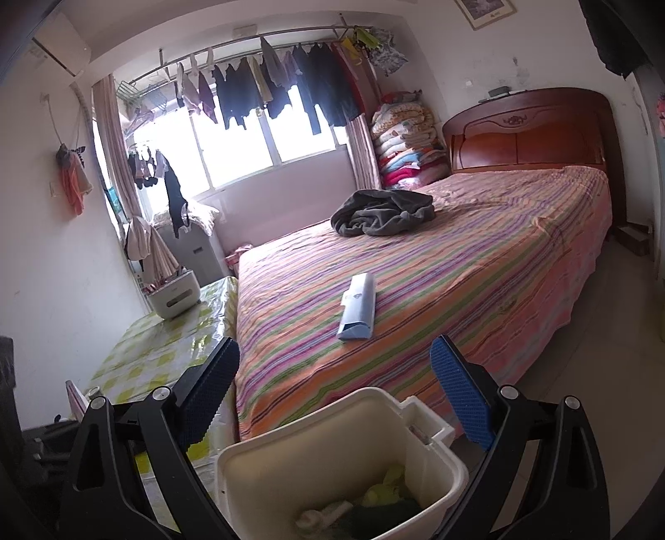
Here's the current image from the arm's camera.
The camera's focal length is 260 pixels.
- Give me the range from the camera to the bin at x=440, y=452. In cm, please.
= 16.5
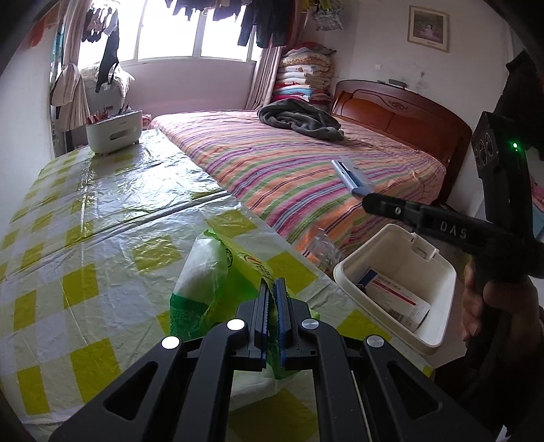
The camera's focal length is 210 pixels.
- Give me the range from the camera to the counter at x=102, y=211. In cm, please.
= 27.1
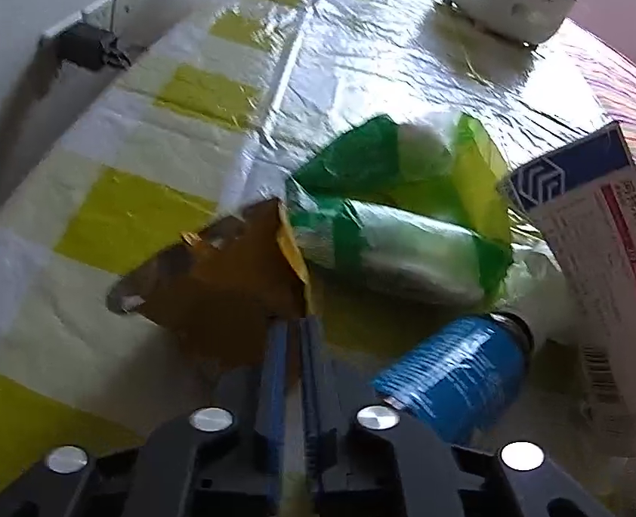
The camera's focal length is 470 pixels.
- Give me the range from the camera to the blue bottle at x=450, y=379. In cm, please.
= 14.0
